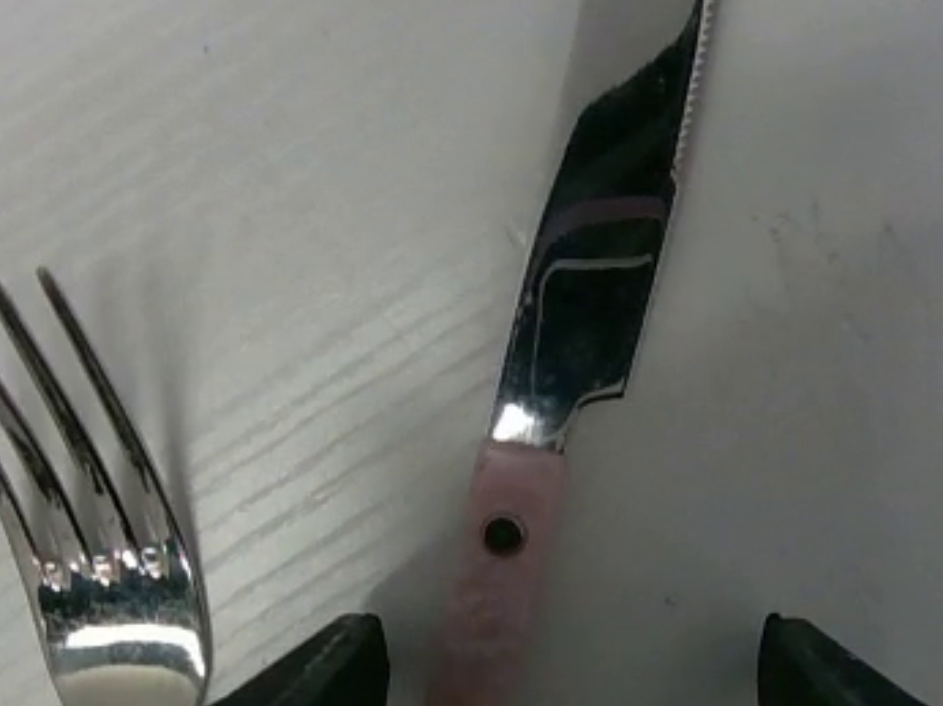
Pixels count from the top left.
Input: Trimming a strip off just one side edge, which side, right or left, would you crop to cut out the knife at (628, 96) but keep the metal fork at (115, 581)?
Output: Right
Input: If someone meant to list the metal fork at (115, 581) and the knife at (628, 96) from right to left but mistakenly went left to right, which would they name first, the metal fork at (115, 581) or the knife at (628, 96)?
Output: The metal fork
